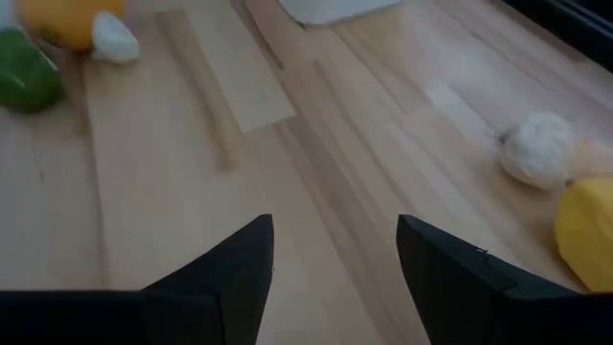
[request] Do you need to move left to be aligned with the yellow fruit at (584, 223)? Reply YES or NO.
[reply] NO
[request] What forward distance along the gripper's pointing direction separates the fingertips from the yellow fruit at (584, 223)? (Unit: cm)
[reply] around 3.3 centimeters
